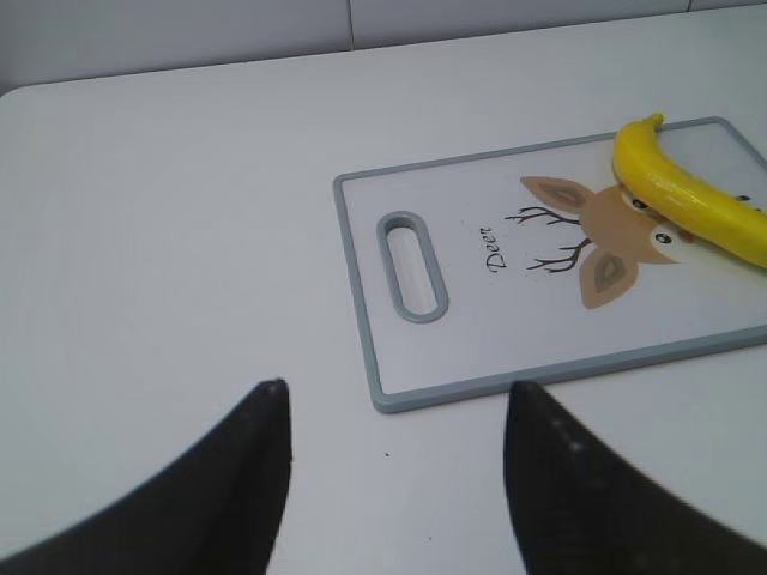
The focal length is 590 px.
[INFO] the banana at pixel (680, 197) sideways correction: 8.4in to the right
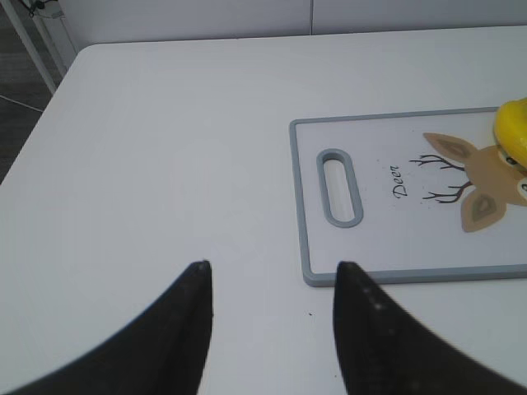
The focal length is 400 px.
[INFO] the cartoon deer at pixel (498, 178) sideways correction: 9.7in to the right
